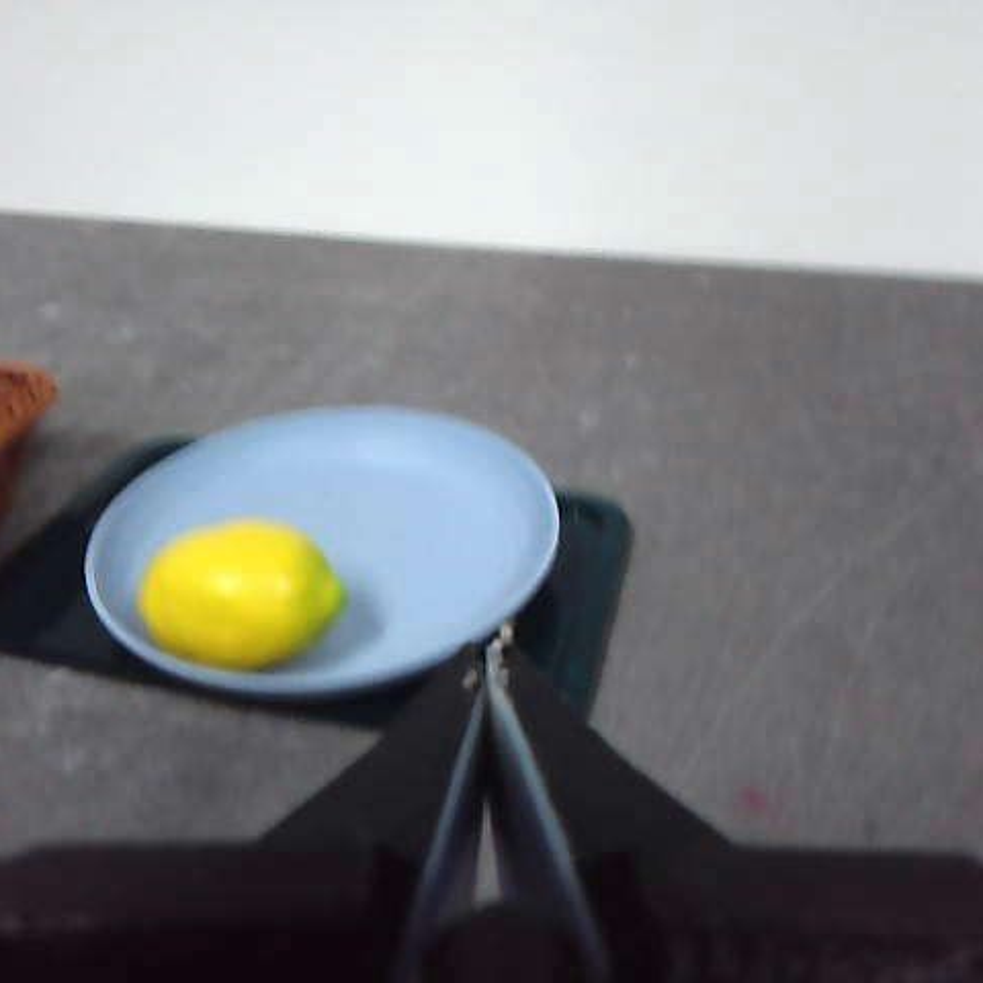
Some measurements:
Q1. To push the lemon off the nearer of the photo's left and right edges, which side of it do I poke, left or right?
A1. right

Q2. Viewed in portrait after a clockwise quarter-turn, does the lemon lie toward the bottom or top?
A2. top

